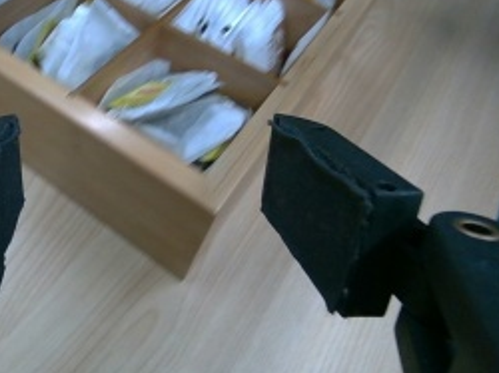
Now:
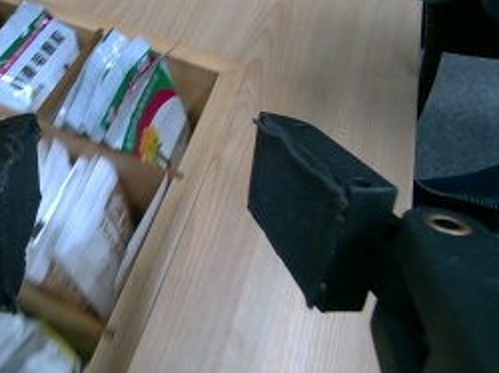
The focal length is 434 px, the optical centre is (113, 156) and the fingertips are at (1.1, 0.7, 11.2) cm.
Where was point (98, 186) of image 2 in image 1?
[271, 15]
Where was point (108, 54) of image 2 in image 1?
out of view
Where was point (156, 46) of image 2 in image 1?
out of view
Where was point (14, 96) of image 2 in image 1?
out of view
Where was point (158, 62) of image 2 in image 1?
out of view
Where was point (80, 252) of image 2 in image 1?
[255, 51]
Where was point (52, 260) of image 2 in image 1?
[238, 47]
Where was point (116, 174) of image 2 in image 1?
[284, 13]
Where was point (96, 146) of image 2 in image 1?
out of view
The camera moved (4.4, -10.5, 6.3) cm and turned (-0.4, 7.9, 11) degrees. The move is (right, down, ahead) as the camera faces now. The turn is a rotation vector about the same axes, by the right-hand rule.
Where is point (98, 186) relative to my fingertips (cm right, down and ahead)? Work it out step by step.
Match in image 1: (271, 15)
Lens distortion: small
With the camera's turn undone = (271, 15) rotated by (0.4, -7.9, -11) degrees = (178, -4)
Shift in y = -4 - 186 = -190 px
Pixels from centre = -4 - 156 = -160 px
Depth = (focal length * move down - pixels from centre * move ahead) / shift = (434 * (-10.5) - (-160) * 6.3) / (-190) = (-4557 - (-1008)) / (-190) = -3549 / (-190) = 18.7 cm
Right of the camera = (x - centre x) * depth / focal length = (98 - 113) * 18.7 / 434 = -0.6 cm
Down from the camera = (y - centre y) * depth / focal length = (186 - 156) * 18.7 / 434 = 1.3 cm
Offset = (right, down, depth) - fingertips = (-0.6, 1.3, 18.7) - (1.1, 0.7, 11.2) = (-1.7, 0.6, 7.5) cm
Between the fingers? no
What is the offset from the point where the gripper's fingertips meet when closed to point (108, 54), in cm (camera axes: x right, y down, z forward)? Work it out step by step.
Match in image 1: out of view, so can't triangulate
Depth by eye: about 21.9 cm
Right of the camera = (x - centre x) * depth / focal length = (108 - 113) * 21.9 / 434 = -0.3 cm
Down from the camera = (y - centre y) * depth / focal length = (54 - 156) * 21.9 / 434 = -5.1 cm
Offset = (right, down, depth) - fingertips = (-0.3, -5.1, 21.9) - (1.1, 0.7, 11.2) = (-1.4, -5.8, 10.7) cm
Between the fingers? no
